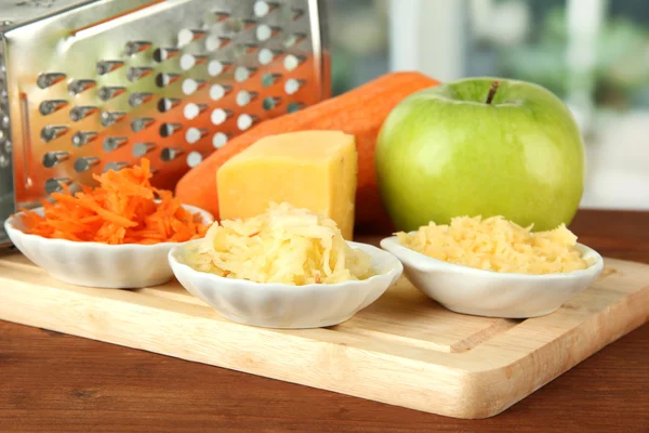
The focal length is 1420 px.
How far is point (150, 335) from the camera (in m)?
0.487
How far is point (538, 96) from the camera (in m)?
0.574
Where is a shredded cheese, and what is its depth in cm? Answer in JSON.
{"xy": [498, 247], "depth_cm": 49.1}
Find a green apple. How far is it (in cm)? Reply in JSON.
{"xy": [481, 156], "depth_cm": 55.6}
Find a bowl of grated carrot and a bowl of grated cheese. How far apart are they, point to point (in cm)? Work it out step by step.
Bowl of grated carrot: pixel (108, 231), depth ≈ 51.5 cm
Bowl of grated cheese: pixel (283, 271), depth ≈ 46.3 cm
Offset across the image ≈ 6.6 cm
Depth offset = 51.5 - 46.3 = 5.2 cm
Distance = √(offset across the image² + depth offset²) = √(6.6² + 5.2²) = 8.4 cm
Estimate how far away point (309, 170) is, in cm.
54.2
